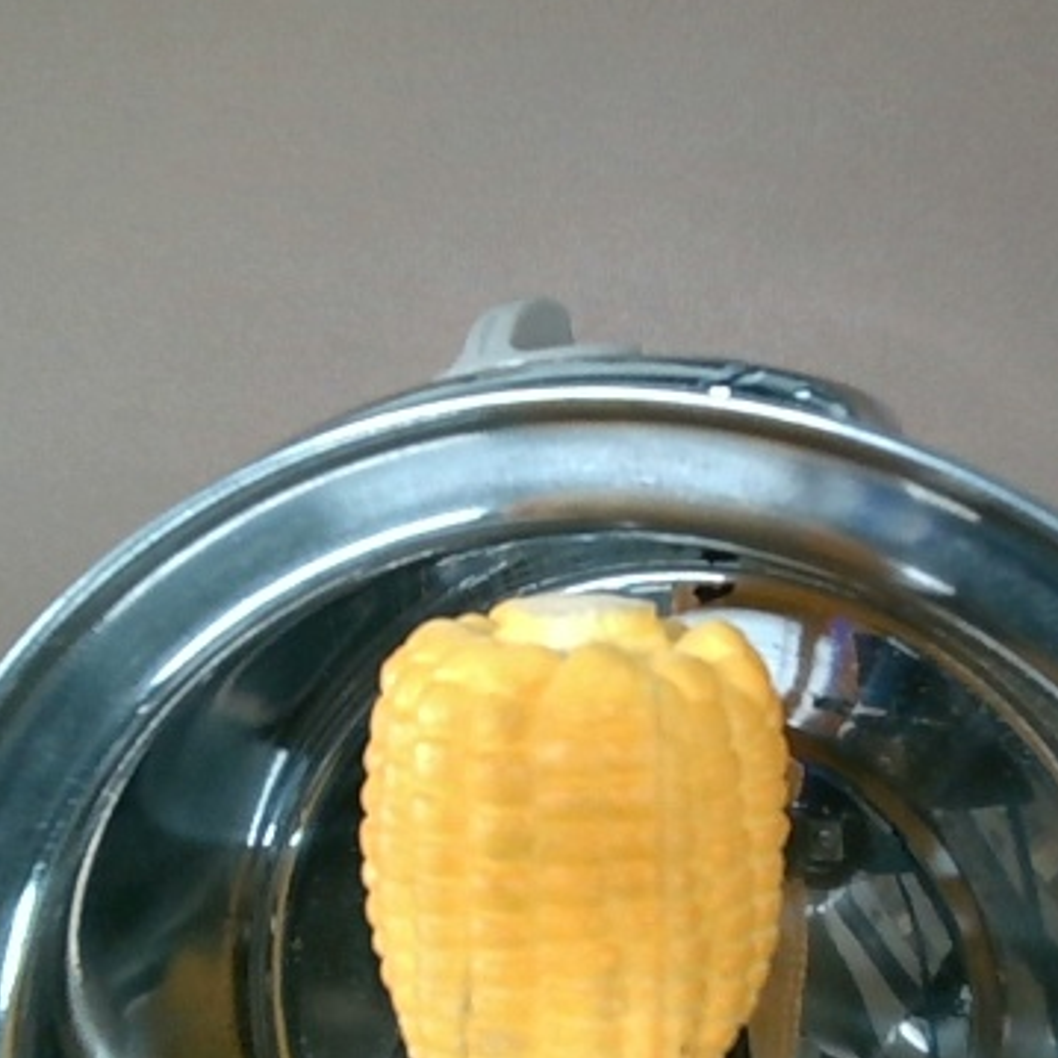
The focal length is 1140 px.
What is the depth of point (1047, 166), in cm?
26.9
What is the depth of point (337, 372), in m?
0.303
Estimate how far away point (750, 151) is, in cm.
28.1
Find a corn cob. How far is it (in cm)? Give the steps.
Location: (567, 912)
Edges: (381, 974), (770, 974)
Span in the image = 770 - 381 = 389 px
Actual span: about 4.4 cm
Distance = focal length * actual span / span in the image = 1140 * 4.4 / 389 = 12.9 cm
